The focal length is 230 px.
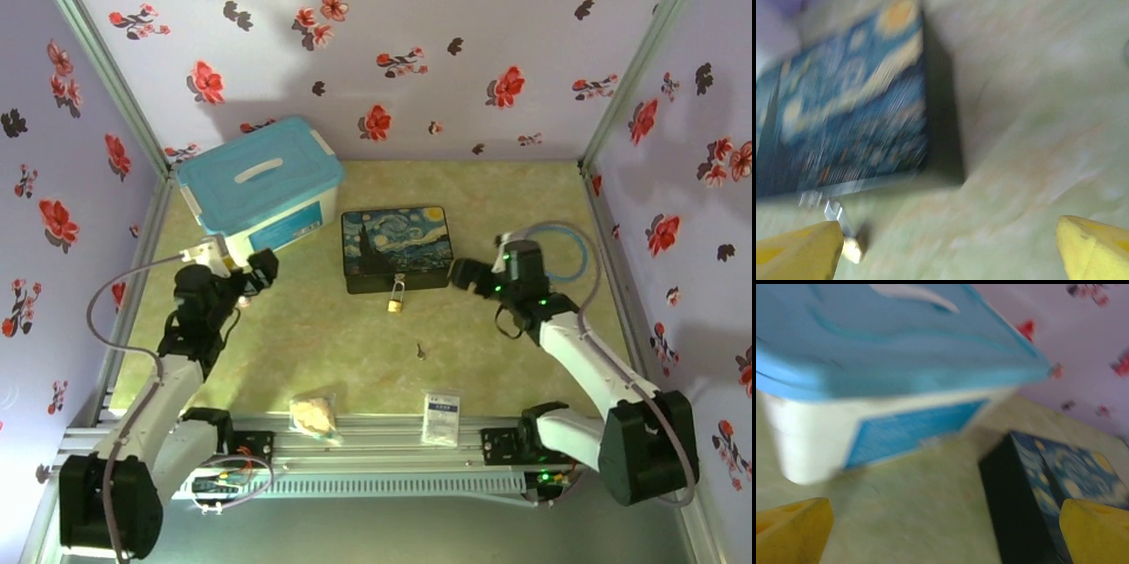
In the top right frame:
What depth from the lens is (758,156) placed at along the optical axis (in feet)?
0.775

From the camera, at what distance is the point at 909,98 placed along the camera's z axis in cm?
17.1

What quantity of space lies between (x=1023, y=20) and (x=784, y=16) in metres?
0.486

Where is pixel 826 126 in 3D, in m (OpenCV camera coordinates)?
(-0.106, -0.012, 0.203)

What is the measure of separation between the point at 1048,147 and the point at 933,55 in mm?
134

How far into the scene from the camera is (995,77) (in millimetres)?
245

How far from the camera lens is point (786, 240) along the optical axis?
74 millimetres

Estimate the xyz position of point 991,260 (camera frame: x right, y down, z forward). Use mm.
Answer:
(41, 104, 194)

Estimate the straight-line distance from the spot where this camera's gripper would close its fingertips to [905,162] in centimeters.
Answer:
7.2

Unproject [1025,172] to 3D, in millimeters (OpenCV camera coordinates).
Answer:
(73, 29, 204)

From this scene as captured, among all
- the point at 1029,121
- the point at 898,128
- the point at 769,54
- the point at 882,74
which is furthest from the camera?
the point at 769,54

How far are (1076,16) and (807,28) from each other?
47.7 centimetres

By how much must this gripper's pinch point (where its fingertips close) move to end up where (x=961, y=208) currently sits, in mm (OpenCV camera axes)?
(15, 29, 125)

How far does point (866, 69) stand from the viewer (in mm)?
203

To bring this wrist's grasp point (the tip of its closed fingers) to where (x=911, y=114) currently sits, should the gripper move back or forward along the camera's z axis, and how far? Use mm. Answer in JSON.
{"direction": "forward", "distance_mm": 73}

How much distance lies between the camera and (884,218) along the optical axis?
25.0 cm

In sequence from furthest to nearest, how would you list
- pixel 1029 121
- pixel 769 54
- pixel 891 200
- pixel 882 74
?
pixel 769 54
pixel 891 200
pixel 1029 121
pixel 882 74

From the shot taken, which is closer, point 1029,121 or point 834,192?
point 834,192

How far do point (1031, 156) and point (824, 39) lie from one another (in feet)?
0.822

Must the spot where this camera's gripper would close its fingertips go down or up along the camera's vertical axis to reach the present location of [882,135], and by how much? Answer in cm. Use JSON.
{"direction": "up", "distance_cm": 4.0}

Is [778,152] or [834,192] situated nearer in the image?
[834,192]

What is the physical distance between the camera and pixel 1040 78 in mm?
224

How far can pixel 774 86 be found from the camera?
26.6 centimetres

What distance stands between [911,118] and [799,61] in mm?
186

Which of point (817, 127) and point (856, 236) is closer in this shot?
point (817, 127)

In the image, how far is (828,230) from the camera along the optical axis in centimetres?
8.5
